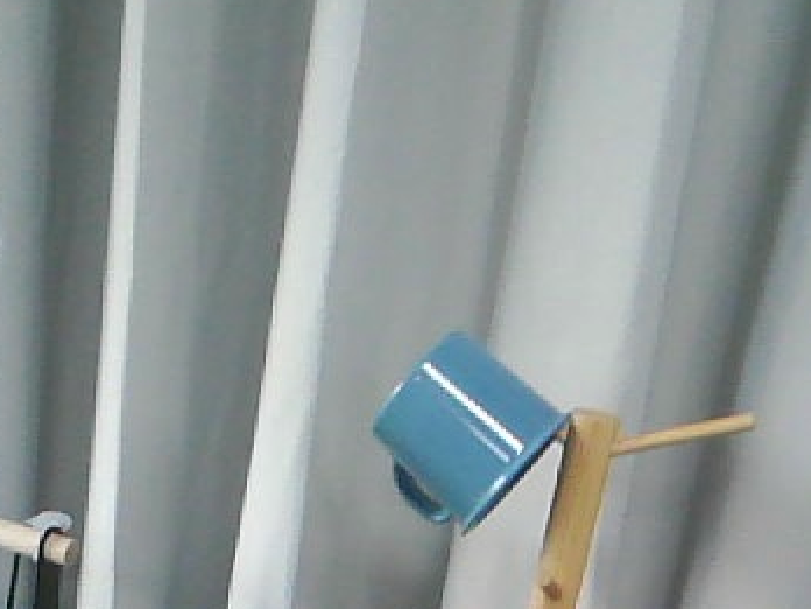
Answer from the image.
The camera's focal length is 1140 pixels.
<question>Give your best guess for how wide the cup at (464,423) is. Give it in cm.</question>
<answer>7.0</answer>
<question>i need the depth for the cup at (464,423)
Give it in cm.</question>
<answer>51.0</answer>
